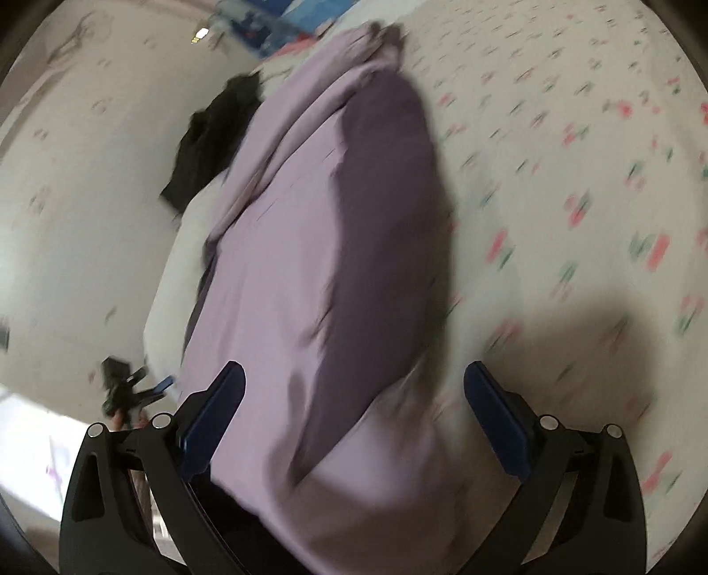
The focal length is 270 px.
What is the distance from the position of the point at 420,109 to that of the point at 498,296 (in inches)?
8.06

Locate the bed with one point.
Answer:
[575, 133]

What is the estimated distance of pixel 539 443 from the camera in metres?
0.057

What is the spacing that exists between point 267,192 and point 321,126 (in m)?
0.142

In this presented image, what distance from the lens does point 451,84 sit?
0.661 feet

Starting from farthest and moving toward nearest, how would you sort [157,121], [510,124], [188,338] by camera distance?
1. [157,121]
2. [188,338]
3. [510,124]

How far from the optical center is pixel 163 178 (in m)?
0.857

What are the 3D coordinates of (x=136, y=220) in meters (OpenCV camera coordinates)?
(-0.824, -0.262, 0.779)

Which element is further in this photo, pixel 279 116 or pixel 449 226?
pixel 279 116

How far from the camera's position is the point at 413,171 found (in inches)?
7.19

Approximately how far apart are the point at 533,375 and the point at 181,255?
2.406 feet

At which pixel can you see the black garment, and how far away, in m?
[213,137], 0.656 m

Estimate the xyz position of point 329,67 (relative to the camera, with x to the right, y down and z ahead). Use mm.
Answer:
(-31, -306, 286)

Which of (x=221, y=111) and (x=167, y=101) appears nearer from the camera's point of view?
(x=221, y=111)

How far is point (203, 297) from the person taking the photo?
0.525 metres

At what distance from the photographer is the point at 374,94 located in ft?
0.781

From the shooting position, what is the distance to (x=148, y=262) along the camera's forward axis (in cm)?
80.8

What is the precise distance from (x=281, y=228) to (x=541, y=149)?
0.878 ft

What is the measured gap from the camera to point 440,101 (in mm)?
206
